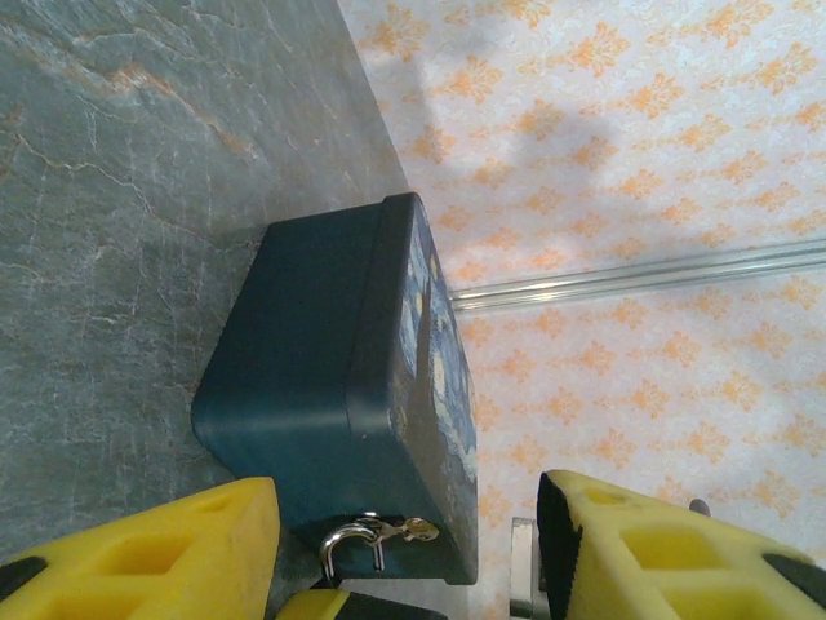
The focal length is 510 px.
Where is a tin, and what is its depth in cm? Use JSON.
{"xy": [336, 375], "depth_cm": 16.4}
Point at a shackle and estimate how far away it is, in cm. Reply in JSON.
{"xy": [345, 543], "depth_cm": 22.0}
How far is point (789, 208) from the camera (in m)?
0.70
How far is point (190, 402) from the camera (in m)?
0.18
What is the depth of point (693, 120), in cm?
57.5
